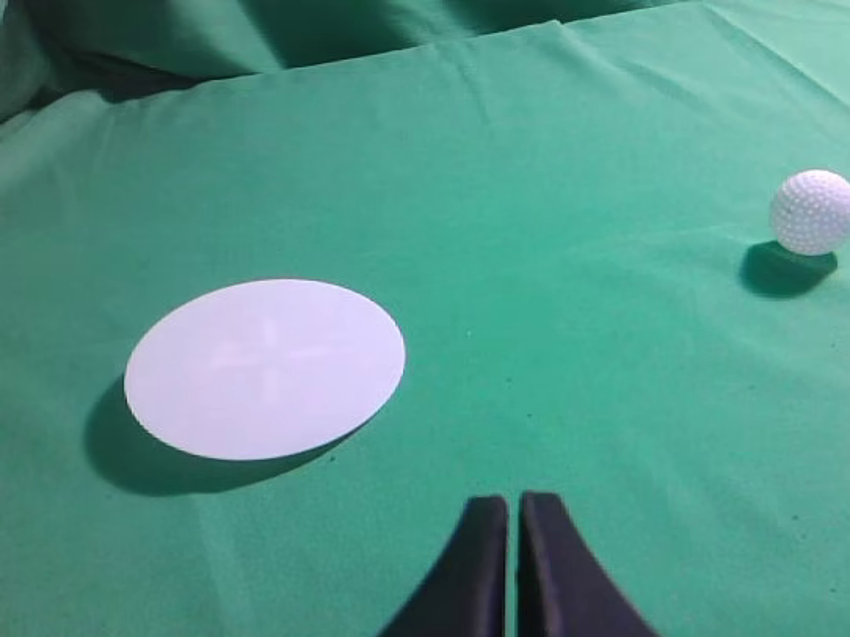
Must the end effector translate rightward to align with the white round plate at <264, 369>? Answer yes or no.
No

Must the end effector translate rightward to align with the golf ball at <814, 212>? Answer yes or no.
Yes

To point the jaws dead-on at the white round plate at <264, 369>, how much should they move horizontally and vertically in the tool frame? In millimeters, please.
Left by 108 millimeters, down by 57 millimeters

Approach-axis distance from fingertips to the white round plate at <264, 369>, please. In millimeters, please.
212 millimeters

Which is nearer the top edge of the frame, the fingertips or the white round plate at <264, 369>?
The white round plate at <264, 369>

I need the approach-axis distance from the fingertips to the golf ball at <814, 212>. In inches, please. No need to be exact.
10 inches

